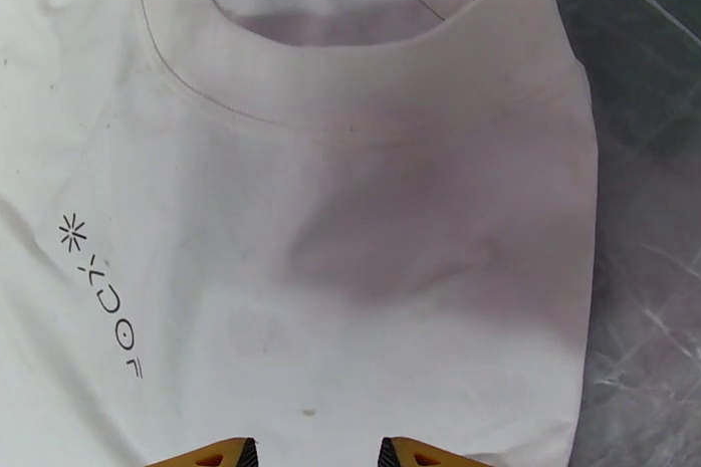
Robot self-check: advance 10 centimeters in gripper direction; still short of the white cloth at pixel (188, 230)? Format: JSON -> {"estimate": false}
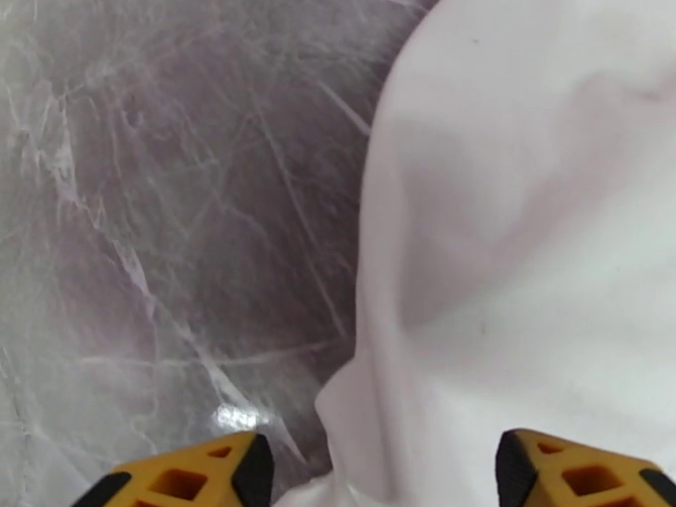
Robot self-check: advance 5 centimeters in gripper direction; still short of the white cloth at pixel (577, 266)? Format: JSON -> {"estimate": true}
